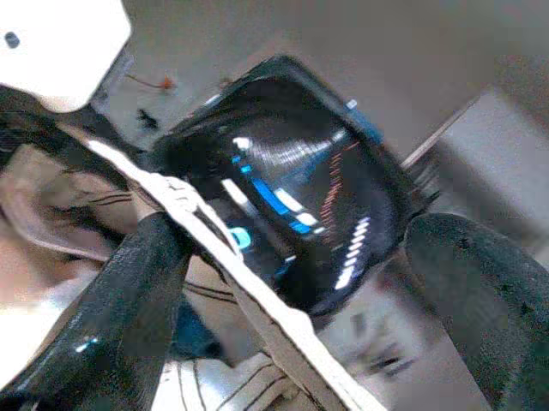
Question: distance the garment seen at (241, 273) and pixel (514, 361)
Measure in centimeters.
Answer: 5.8 cm

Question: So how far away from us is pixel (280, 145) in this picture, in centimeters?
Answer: 65.7 cm

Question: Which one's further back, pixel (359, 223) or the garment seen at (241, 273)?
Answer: pixel (359, 223)

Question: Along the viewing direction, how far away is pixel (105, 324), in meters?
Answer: 0.058 m

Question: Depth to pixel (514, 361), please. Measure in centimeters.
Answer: 6.5 cm

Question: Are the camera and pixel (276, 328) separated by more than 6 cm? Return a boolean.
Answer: true

